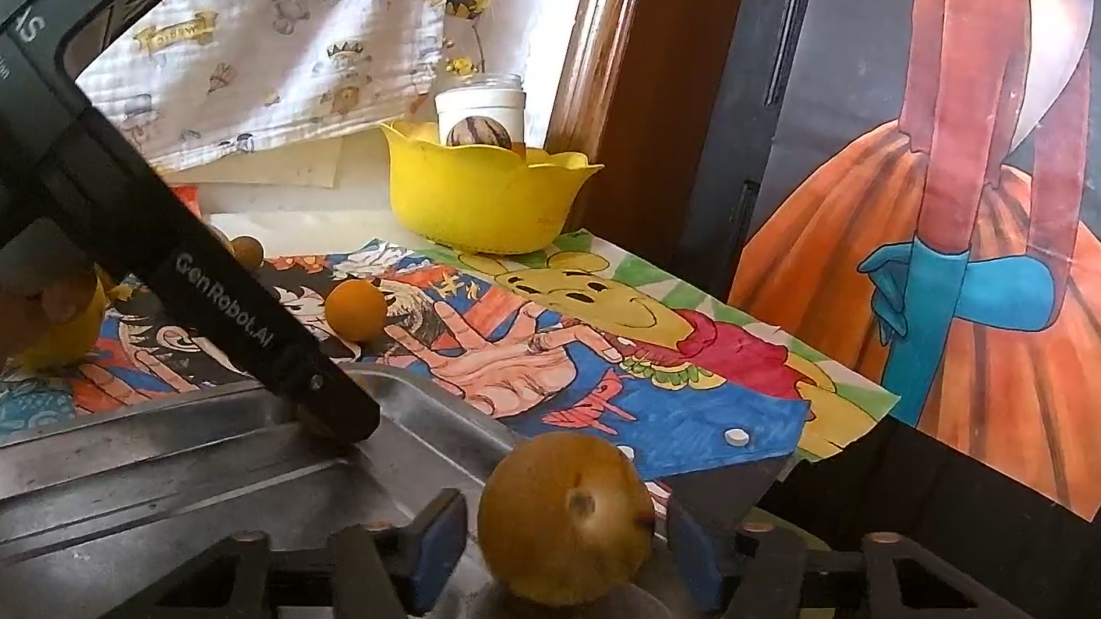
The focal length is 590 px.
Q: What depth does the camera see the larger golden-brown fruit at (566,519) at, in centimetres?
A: 12.5 cm
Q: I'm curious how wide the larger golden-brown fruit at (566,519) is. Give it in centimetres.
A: 4.1 cm
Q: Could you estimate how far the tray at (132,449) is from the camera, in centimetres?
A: 16.6 cm
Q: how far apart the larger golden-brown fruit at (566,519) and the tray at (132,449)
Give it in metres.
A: 0.162 m
